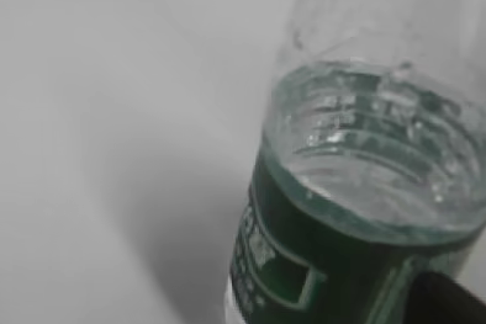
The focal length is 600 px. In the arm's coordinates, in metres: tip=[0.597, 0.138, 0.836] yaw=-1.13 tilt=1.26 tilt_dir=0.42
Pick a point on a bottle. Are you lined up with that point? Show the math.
Bottle: at (353, 267)
Going straight down, the gripper lands: below the picture
Offset right in the picture ≈ 0.033 m
Offset up in the picture ≈ 0.012 m
Picture right, in the arm's axes = (cos(yaw), sin(yaw)) = (cos(-1.13), sin(-1.13)) = (0.427, -0.904)
Picture up, in the arm's axes = (-sin(yaw), cos(yaw)) = (0.904, 0.427)
Move = offset right * picture right + offset up * picture up = 0.033 * (0.427, -0.904) + 0.012 * (0.904, 0.427) = (0.025, -0.025) m
Target = tip + move = (0.597, 0.138) + (0.025, -0.025) = (0.622, 0.113) m
Distance to move = sqrt(0.025^2 + (-0.025)^2) = 0.035 m
Lined up (within 0.02 m)? 0.035 >= 0.02, so no
